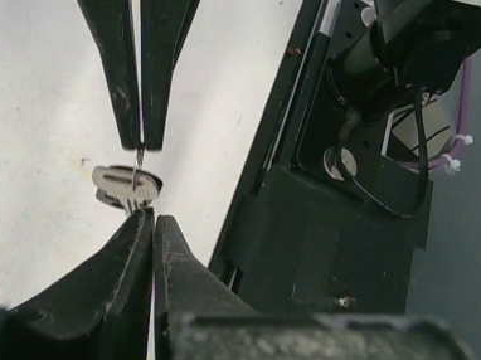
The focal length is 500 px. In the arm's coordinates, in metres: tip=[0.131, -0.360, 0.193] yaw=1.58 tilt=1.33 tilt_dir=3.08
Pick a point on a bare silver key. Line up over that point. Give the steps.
Bare silver key: pixel (115, 180)
Going straight down, the gripper lands at: (81, 311)
Gap right in the image ~ -0.009 m (measured parallel to the ground, though from here the point appears right of the landing spot)
Gap up in the image ~ 0.023 m
Image right, in the arm's axes = (cos(yaw), sin(yaw)) = (cos(1.58), sin(1.58)) = (-0.009, 1.000)
Image up, in the arm's axes = (-sin(yaw), cos(yaw)) = (-1.000, -0.009)
Move = gap right * image right + gap up * image up = -0.009 * (-0.009, 1.000) + 0.023 * (-1.000, -0.009) = (-0.023, -0.009) m
Target = tip + move = (0.131, -0.360) + (-0.023, -0.009) = (0.108, -0.369) m
Length of the move = sqrt((-0.023)**2 + (-0.009)**2) = 0.025 m
Lined up already (within 0.02 m)? 0.025 >= 0.02, so no
